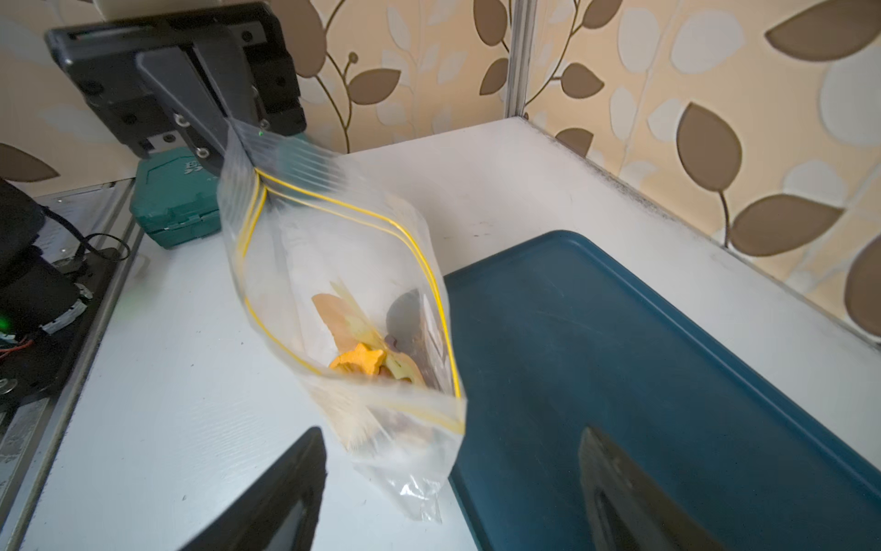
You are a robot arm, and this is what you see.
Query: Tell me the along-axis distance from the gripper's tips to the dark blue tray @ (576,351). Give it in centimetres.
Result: 17.0 centimetres
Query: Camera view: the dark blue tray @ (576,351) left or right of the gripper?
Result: right
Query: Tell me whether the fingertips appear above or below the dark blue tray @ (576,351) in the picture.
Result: below
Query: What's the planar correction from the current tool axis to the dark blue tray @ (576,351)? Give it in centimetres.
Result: right 12.2 centimetres, down 10.7 centimetres
